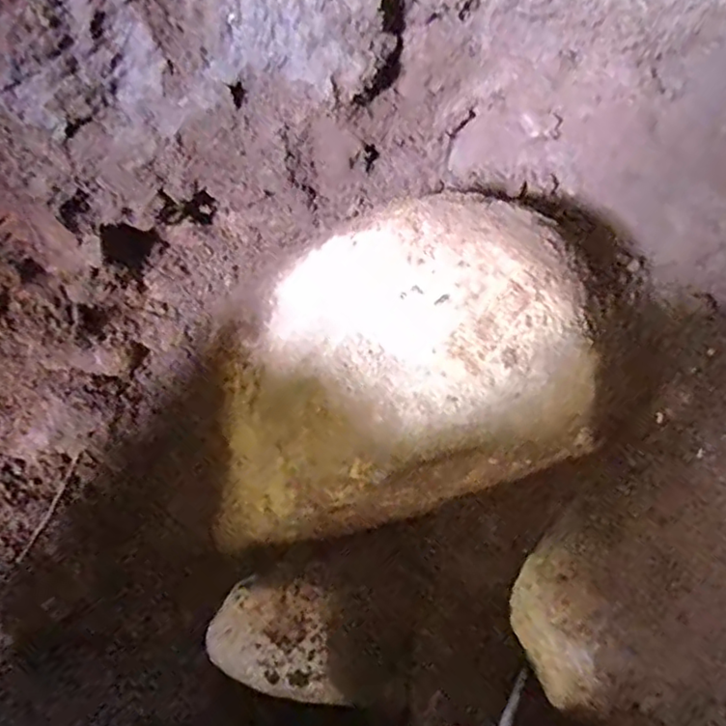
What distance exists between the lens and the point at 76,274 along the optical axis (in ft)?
1.735

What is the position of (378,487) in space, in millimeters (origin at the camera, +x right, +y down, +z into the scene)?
(11, 87, 442)

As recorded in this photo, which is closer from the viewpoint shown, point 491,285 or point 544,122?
point 491,285

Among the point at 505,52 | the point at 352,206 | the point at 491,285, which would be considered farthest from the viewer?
the point at 352,206

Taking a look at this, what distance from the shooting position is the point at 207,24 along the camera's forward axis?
1.371ft

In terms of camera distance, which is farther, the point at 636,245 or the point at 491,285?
the point at 636,245

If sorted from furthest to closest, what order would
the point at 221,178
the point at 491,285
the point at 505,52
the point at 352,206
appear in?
the point at 352,206
the point at 221,178
the point at 505,52
the point at 491,285

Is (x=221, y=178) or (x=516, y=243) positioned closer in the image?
(x=516, y=243)

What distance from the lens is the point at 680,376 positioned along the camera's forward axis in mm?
451

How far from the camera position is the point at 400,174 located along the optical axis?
0.520 metres

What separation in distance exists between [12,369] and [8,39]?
0.846 feet

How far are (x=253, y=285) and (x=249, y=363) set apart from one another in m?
0.080

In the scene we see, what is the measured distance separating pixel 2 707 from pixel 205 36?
55.0cm

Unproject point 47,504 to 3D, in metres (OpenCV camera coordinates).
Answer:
(-0.269, 0.121, 0.539)

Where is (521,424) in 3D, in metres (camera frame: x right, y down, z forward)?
(0.098, 0.038, 0.390)

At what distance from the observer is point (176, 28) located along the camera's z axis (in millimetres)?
421

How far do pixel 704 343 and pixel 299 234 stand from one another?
33.8 centimetres

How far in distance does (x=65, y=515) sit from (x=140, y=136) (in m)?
0.321

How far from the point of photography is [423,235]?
0.429 metres

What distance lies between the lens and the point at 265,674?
0.478m

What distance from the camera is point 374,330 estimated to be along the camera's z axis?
42.1 centimetres

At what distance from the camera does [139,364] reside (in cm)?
57.8

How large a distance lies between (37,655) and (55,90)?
17.56 inches
